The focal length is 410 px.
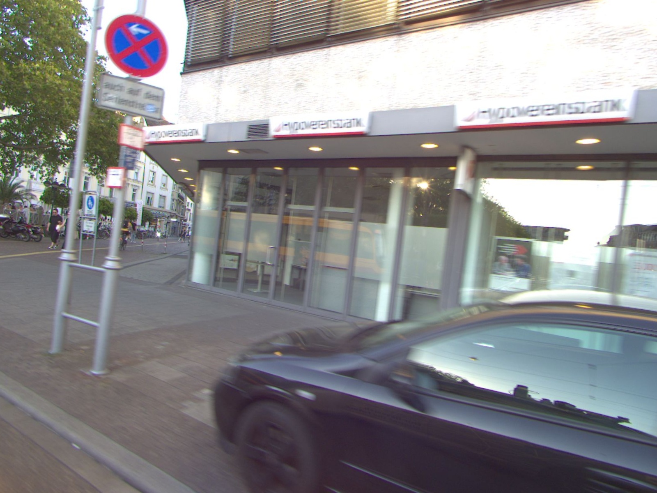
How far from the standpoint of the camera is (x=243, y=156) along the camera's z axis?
8.58m

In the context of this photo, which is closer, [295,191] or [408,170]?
[408,170]

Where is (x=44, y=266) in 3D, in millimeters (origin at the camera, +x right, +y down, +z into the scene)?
(-8275, 576, 11845)

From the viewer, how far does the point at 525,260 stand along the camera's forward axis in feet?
21.7

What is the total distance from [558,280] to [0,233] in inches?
931

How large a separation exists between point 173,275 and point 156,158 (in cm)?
425

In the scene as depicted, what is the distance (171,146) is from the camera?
833 cm

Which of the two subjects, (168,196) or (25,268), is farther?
(168,196)

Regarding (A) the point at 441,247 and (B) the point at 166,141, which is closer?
(A) the point at 441,247

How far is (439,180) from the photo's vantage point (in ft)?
28.4

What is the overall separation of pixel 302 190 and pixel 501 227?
20.3 ft

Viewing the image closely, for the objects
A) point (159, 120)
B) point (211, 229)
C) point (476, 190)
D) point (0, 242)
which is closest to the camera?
point (159, 120)

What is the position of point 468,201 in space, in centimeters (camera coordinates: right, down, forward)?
(226, -70, 655)

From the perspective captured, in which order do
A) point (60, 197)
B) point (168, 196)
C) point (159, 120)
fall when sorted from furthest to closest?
1. point (168, 196)
2. point (60, 197)
3. point (159, 120)

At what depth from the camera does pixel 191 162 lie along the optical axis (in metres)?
10.1

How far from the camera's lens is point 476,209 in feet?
22.3

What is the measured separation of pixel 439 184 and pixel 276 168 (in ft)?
11.9

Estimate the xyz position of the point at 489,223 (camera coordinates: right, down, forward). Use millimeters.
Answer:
(2968, -406, 7474)

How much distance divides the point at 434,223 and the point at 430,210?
1.49ft

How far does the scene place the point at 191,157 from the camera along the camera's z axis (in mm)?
9461

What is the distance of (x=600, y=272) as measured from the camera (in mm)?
6052

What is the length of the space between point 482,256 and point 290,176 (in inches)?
208

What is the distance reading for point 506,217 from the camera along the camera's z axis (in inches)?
352
